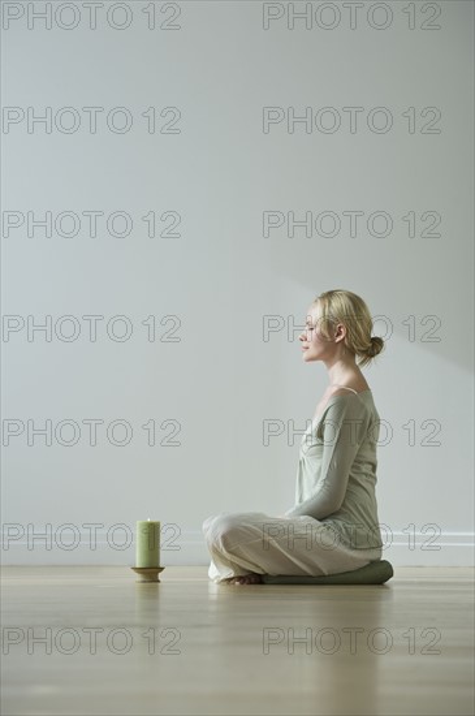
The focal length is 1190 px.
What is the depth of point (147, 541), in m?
3.57
